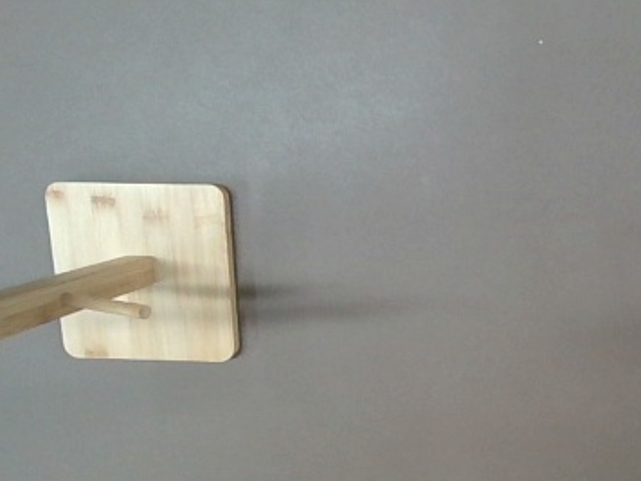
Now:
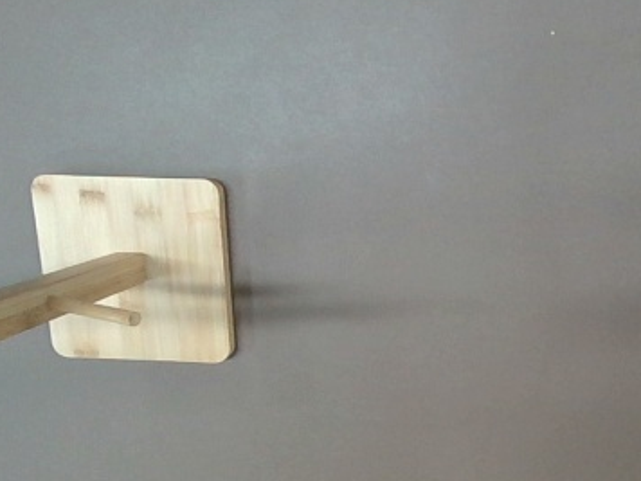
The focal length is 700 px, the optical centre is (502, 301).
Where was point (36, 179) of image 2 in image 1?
[50, 186]
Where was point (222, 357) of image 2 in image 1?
[227, 356]
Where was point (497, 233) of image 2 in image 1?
[492, 233]
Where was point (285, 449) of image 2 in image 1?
[288, 447]
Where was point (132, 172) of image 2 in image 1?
[141, 178]
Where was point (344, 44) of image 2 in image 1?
[344, 54]
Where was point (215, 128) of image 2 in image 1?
[220, 136]
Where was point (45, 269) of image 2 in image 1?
[58, 270]
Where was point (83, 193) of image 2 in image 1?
[94, 199]
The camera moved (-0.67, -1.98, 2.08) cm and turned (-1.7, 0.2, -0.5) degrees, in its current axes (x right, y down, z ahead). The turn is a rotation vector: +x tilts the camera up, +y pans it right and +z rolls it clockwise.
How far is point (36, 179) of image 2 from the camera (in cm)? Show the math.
Same point in image 1: (50, 186)
Lens distortion: small
Without the rotation = (50, 186) rotated by (1.7, -0.2, 0.5) degrees = (45, 160)
Shift in y = 160 - 179 = -19 px
Pixels from centre = 160 - 301 = -141 px
Depth = (focal length * move down - pixels from centre * move ahead) / shift = (700 * (-1.98) - (-141) * 2.08) / (-19) = (-1386 - (-293.28)) / (-19) = -1092.72 / (-19) = 57.5 cm
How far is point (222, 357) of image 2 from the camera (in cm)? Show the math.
Same point in image 1: (227, 356)
Lens distortion: small
Without the rotation = (227, 356) rotated by (1.7, -0.2, 0.5) degrees = (224, 333)
Shift in y = 333 - 357 = -24 px
Pixels from centre = 333 - 301 = 32 px
Depth = (focal length * move down - pixels from centre * move ahead) / shift = (700 * (-1.98) - 32 * 2.08) / (-24) = (-1386 - 66.56) / (-24) = -1452.56 / (-24) = 60.5 cm
